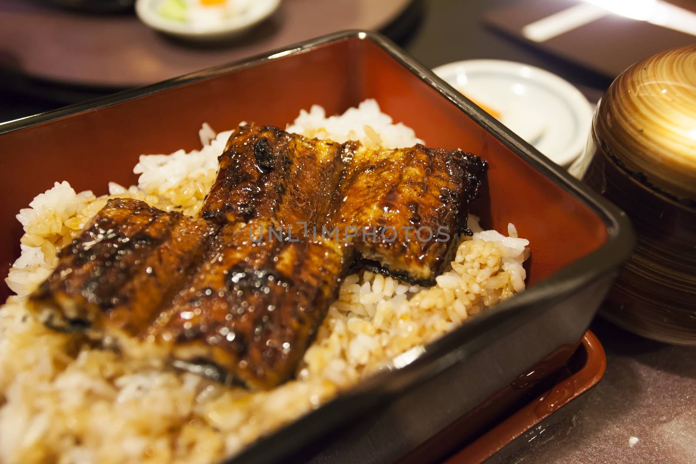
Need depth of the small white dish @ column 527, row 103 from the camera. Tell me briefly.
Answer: I'd say 0.309 meters.
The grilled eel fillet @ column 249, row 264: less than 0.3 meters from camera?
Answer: yes
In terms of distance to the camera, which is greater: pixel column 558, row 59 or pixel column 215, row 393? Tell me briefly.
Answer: Farther: pixel column 558, row 59
